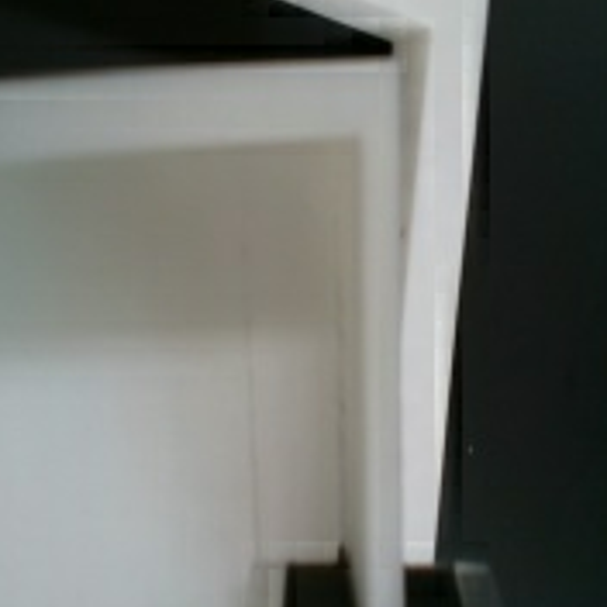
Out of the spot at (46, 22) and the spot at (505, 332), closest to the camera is the spot at (46, 22).
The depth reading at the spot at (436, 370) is 18.5 cm.
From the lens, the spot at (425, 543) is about 18.7 cm away.
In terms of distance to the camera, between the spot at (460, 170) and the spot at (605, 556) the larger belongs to the spot at (605, 556).
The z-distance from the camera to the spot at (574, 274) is 22.9 cm.
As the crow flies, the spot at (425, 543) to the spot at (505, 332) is 6.7 cm.
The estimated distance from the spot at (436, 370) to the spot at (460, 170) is 3.9 cm.
